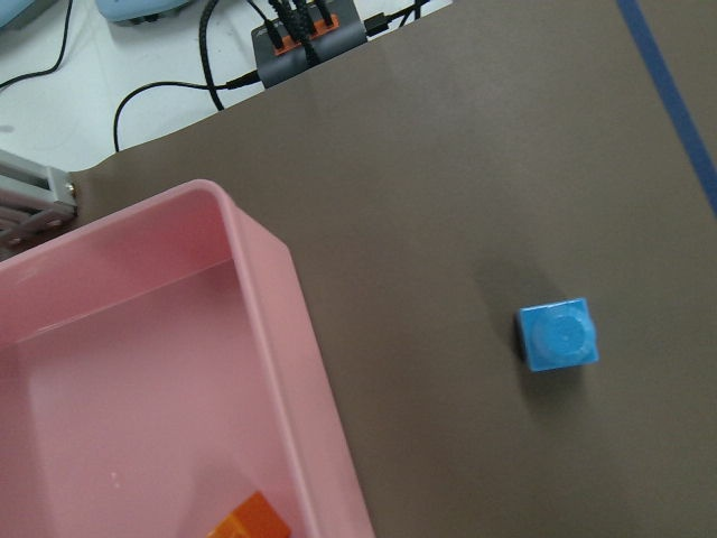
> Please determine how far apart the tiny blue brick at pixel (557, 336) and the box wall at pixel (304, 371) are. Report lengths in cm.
12.2 cm.
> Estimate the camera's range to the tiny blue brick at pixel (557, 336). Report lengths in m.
0.235 m.
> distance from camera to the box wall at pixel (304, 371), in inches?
10.3 in.
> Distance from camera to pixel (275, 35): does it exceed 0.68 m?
Nope.
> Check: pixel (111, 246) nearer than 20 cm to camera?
Nope.
